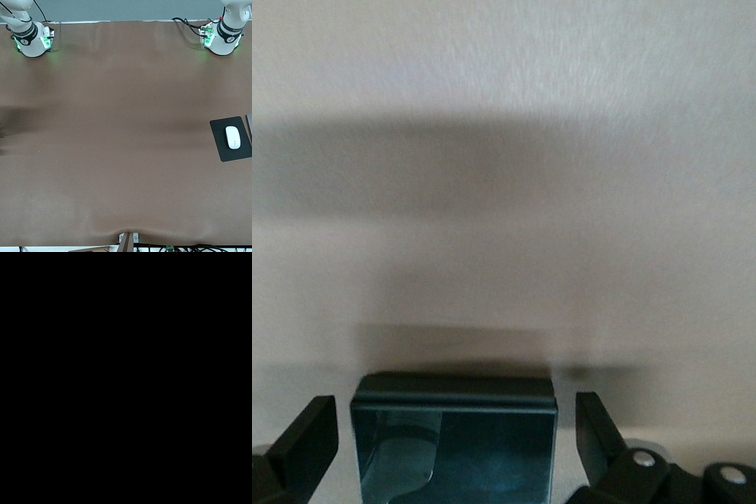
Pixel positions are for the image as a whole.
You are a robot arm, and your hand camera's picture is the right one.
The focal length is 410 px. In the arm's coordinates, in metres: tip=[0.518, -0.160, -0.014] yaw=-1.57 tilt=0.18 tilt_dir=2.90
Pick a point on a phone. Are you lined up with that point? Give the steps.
Phone: at (454, 436)
Spot straight below the gripper: (456, 401)
Offset right in the image ≈ 0.002 m
Offset up in the image ≈ 0.006 m, after correcting for the viewing angle (in raw pixels, the point is below the landing spot)
Image right, in the arm's axes = (cos(yaw), sin(yaw)) = (cos(-1.57), sin(-1.57)) = (0.001, -1.000)
Image up, in the arm's axes = (-sin(yaw), cos(yaw)) = (1.000, 0.001)
Move = offset right * image right + offset up * image up = 0.002 * (0.001, -1.000) + 0.006 * (1.000, 0.001) = (0.006, -0.002) m
Target = tip + move = (0.518, -0.160) + (0.006, -0.002) = (0.524, -0.162) m
Length of the move = sqrt(0.006^2 + (-0.002)^2) = 0.006 m
Lined up (within 0.02 m)? 0.006 < 0.02, so yes
